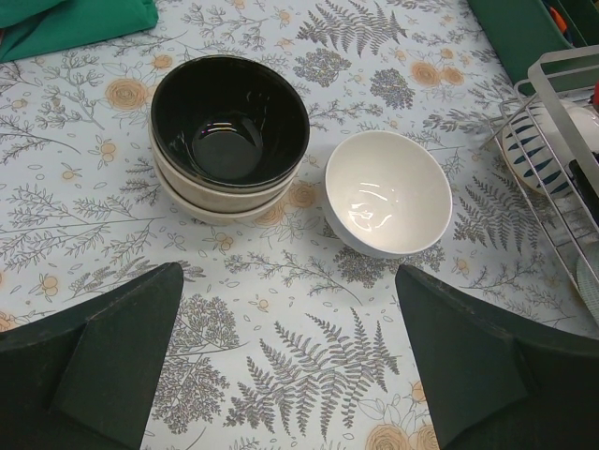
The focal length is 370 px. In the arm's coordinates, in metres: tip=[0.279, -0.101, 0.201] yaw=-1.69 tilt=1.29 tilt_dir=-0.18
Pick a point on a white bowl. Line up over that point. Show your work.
White bowl: pixel (387, 199)
Where the gripper would land: (241, 331)
Error right in the picture ~ 0.131 m
Error up in the picture ~ 0.126 m
Picture right, in the arm's axes = (cos(yaw), sin(yaw)) = (cos(-1.69), sin(-1.69)) = (-0.119, -0.993)
Picture up, in the arm's axes = (-sin(yaw), cos(yaw)) = (0.993, -0.119)
Move = error right * picture right + error up * picture up = 0.131 * (-0.119, -0.993) + 0.126 * (0.993, -0.119) = (0.110, -0.145) m
Target = tip + move = (0.279, -0.101) + (0.110, -0.145) = (0.389, -0.246) m
Distance to move = sqrt(0.110**2 + (-0.145)**2) = 0.182 m
Lined up before the move (within 0.02 m)? 0.182 >= 0.02, so no
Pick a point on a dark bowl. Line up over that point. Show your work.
Dark bowl: pixel (231, 126)
Where the gripper would land: (241, 331)
Error right in the picture ~ -0.026 m
Error up in the picture ~ 0.155 m
Picture right, in the arm's axes = (cos(yaw), sin(yaw)) = (cos(-1.69), sin(-1.69)) = (-0.119, -0.993)
Picture up, in the arm's axes = (-sin(yaw), cos(yaw)) = (0.993, -0.119)
Move = error right * picture right + error up * picture up = -0.026 * (-0.119, -0.993) + 0.155 * (0.993, -0.119) = (0.157, 0.007) m
Target = tip + move = (0.279, -0.101) + (0.157, 0.007) = (0.436, -0.094) m
Distance to move = sqrt(0.157**2 + 0.007**2) = 0.157 m
Lined up before the move (within 0.02 m)? 0.157 >= 0.02, so no
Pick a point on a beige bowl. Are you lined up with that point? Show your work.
Beige bowl: pixel (202, 197)
Where the gripper would land: (241, 331)
Error right in the picture ~ -0.041 m
Error up in the picture ~ 0.079 m
Picture right, in the arm's axes = (cos(yaw), sin(yaw)) = (cos(-1.69), sin(-1.69)) = (-0.119, -0.993)
Picture up, in the arm's axes = (-sin(yaw), cos(yaw)) = (0.993, -0.119)
Move = error right * picture right + error up * picture up = -0.041 * (-0.119, -0.993) + 0.079 * (0.993, -0.119) = (0.083, 0.031) m
Target = tip + move = (0.279, -0.101) + (0.083, 0.031) = (0.362, -0.070) m
Distance to move = sqrt(0.083**2 + 0.031**2) = 0.089 m
Lined up (within 0.02 m)? 0.089 >= 0.02, so no
